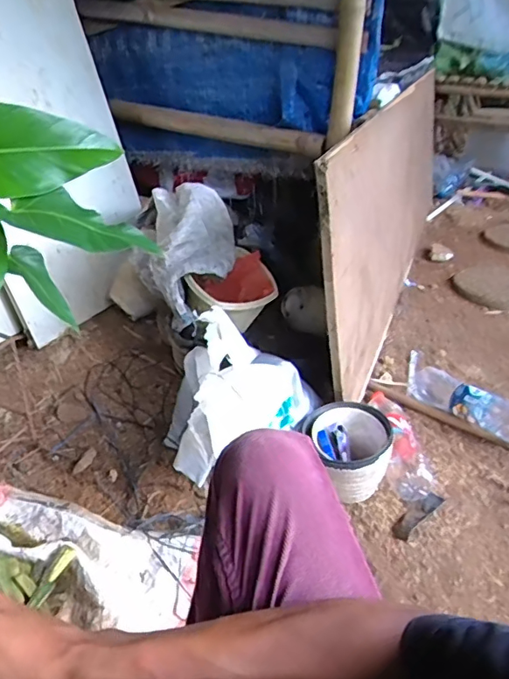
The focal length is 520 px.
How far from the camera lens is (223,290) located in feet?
4.227

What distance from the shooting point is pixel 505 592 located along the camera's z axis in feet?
2.907

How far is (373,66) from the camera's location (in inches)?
51.13

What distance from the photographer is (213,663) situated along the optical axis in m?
0.367

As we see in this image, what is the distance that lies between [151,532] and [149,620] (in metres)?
0.157

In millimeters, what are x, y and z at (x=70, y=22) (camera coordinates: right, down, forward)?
(-536, -924, 1503)

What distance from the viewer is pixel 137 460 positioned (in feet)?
3.781

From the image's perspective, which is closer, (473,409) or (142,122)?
(473,409)

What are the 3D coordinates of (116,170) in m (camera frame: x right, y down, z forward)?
(-0.456, -0.560, 1.708)

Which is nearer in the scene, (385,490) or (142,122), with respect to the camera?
(385,490)

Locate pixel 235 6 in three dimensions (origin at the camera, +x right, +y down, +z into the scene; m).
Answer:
(-0.052, -0.928, 1.439)

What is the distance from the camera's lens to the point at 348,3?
1.189 meters

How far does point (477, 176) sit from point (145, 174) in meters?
1.662

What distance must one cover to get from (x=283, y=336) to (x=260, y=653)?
111.3 centimetres

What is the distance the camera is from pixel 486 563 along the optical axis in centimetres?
92.8

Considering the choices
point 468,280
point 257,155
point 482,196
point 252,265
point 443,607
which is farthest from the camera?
point 482,196

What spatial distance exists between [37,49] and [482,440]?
60.59 inches

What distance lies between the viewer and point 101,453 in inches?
46.13

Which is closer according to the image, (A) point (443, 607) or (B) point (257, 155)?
(A) point (443, 607)

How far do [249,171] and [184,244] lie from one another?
23.92 inches

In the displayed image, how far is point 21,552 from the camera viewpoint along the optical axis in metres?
0.947

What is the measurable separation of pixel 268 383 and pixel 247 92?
964mm

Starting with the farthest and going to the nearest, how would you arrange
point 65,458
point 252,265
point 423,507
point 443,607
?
point 252,265 → point 65,458 → point 423,507 → point 443,607
